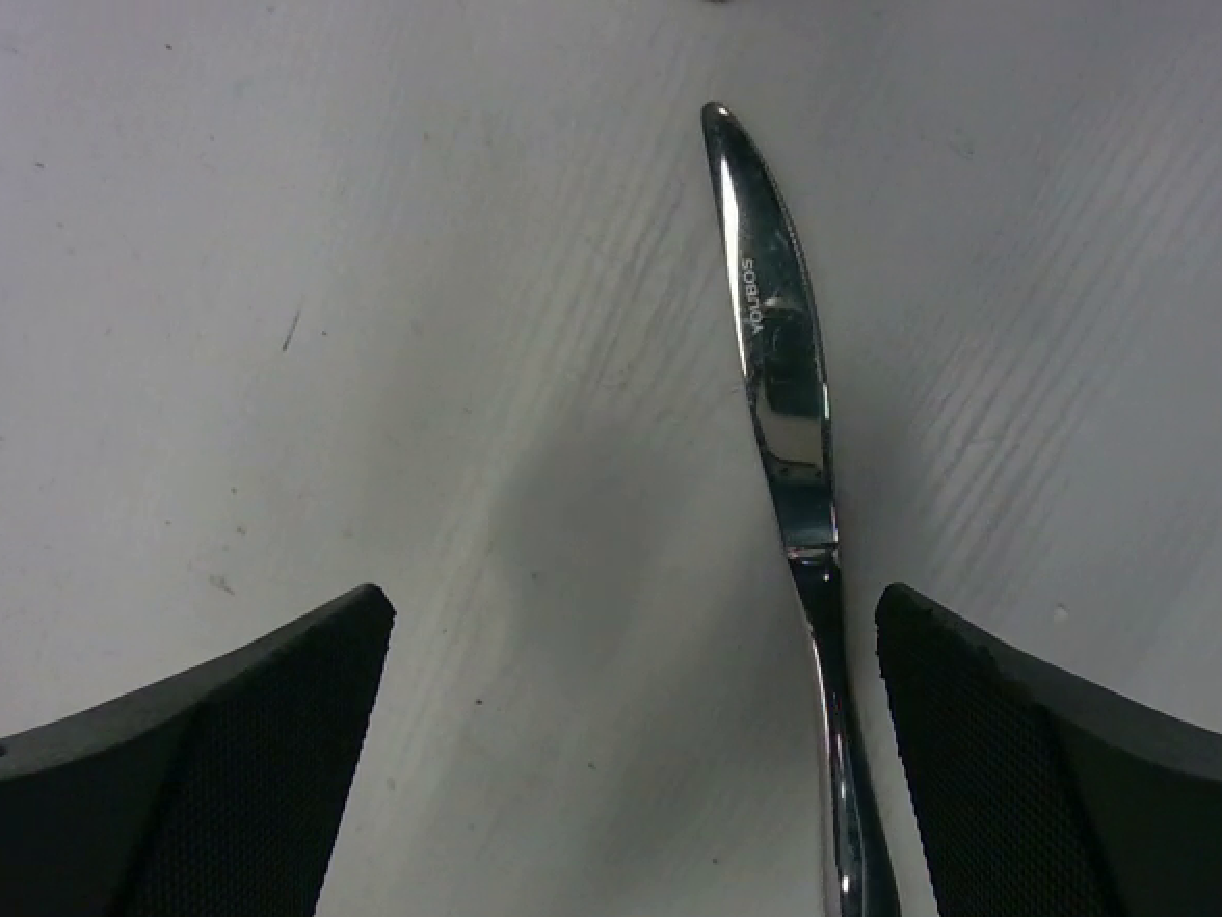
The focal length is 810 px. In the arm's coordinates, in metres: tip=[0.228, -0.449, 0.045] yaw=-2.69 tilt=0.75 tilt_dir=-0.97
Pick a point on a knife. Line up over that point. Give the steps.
Knife: pixel (767, 271)
Spot straight below the gripper: (649, 600)
Offset right in the image ≈ 0.025 m
Offset up in the image ≈ 0.069 m
Image right, in the arm's axes = (cos(yaw), sin(yaw)) = (cos(-2.69), sin(-2.69)) = (-0.900, -0.436)
Image up, in the arm's axes = (-sin(yaw), cos(yaw)) = (0.436, -0.900)
Move = offset right × image right + offset up × image up = 0.025 × (-0.900, -0.436) + 0.069 × (0.436, -0.900) = (0.008, -0.073) m
Goal = tip + move = (0.228, -0.449) + (0.008, -0.073) = (0.236, -0.522) m
Distance to move = √(0.008² + (-0.073)²) = 0.073 m
Lined up before the move (within 0.02 m)? 0.073 ≥ 0.02, so no
